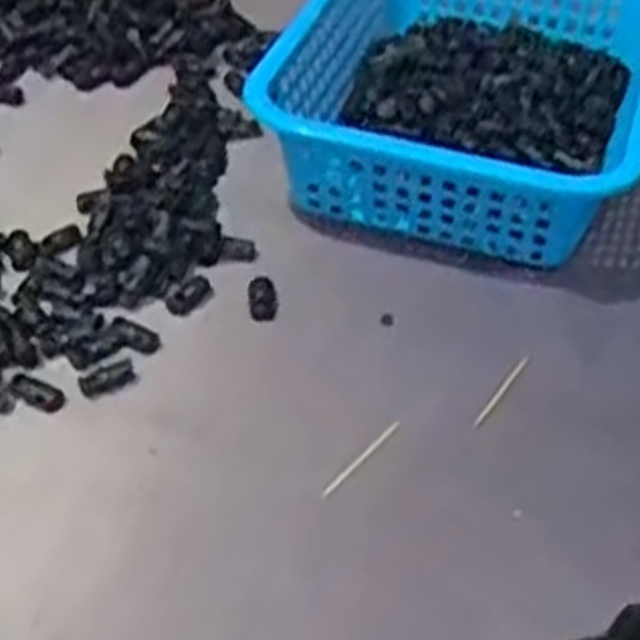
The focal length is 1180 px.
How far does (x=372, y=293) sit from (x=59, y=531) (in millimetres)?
228

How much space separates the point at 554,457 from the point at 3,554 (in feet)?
0.874

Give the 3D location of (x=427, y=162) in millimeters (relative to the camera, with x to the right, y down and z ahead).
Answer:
(58, -84, 645)

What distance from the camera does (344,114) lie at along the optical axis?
0.764m

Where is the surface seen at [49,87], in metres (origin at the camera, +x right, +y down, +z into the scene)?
(-0.180, -0.153, 0.808)

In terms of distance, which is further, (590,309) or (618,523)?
(590,309)

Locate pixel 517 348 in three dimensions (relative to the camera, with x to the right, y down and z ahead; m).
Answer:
(0.106, 0.015, 0.632)

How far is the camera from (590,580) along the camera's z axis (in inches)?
21.19

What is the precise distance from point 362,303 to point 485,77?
19.6 cm

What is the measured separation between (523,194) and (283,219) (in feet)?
0.492

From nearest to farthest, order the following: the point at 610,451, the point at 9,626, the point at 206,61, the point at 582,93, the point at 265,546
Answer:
the point at 9,626
the point at 265,546
the point at 610,451
the point at 582,93
the point at 206,61

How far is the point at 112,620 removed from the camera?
0.492m

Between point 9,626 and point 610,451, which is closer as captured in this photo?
point 9,626

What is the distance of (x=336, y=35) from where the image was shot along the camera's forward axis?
77.5 cm

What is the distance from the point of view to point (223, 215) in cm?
69.7

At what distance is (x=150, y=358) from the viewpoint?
0.607 metres

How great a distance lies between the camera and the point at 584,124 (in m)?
0.739

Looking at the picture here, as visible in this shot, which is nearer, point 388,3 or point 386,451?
point 386,451

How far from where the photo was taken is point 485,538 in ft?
1.794

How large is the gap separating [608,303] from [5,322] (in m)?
0.332

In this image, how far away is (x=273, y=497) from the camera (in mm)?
556

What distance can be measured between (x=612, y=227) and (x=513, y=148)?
0.260 feet

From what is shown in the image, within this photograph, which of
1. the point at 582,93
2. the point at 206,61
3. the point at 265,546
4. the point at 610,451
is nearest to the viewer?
the point at 265,546
